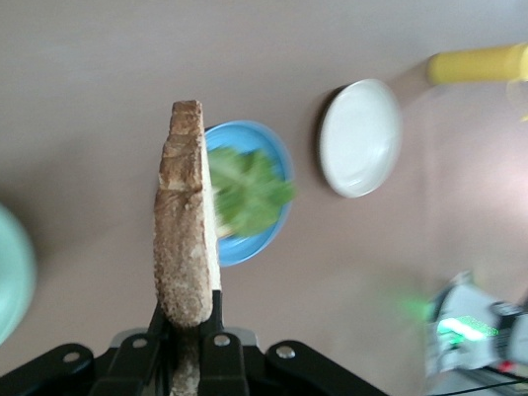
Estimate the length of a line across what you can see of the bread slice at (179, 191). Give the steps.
Real size ≈ 8.7 cm
Edge pixels: (172, 106), (191, 326)
Size in the image = √((191 - 172)² + (326 - 106)²) = 221 px
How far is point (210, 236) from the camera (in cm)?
16.3
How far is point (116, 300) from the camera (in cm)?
47.8
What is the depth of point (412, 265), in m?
0.85
